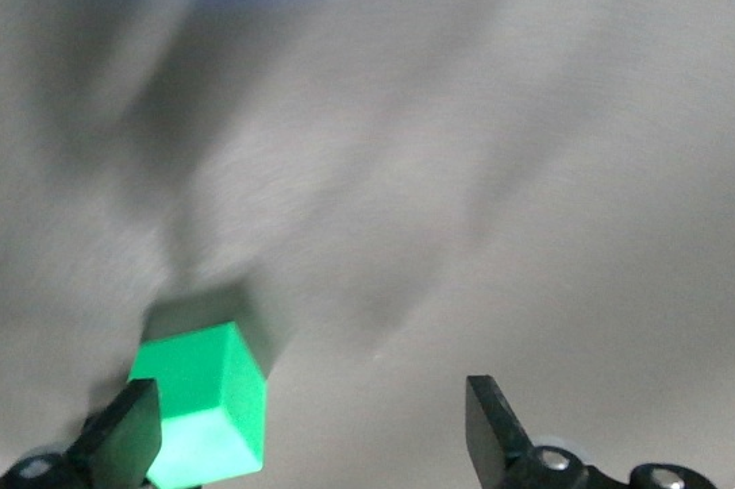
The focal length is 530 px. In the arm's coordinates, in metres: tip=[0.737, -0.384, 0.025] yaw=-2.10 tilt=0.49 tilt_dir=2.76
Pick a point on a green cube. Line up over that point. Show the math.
Green cube: at (201, 409)
Spot straight below the gripper: (311, 341)
Gap right in the image ≈ -0.031 m
Gap up in the image ≈ 0.014 m, after correcting for the viewing angle (in raw pixels, the point is below the landing spot)
Image right, in the arm's axes = (cos(yaw), sin(yaw)) = (cos(-2.10), sin(-2.10)) = (-0.505, -0.863)
Image up, in the arm's axes = (-sin(yaw), cos(yaw)) = (0.863, -0.505)
Move = gap right × image right + gap up × image up = -0.031 × (-0.505, -0.863) + 0.014 × (0.863, -0.505) = (0.028, 0.020) m
Goal = tip + move = (0.737, -0.384) + (0.028, 0.020) = (0.765, -0.364) m
Length of the move = √(0.028² + 0.020²) = 0.034 m
Lined up already (within 0.02 m)? 0.034 ≥ 0.02, so no
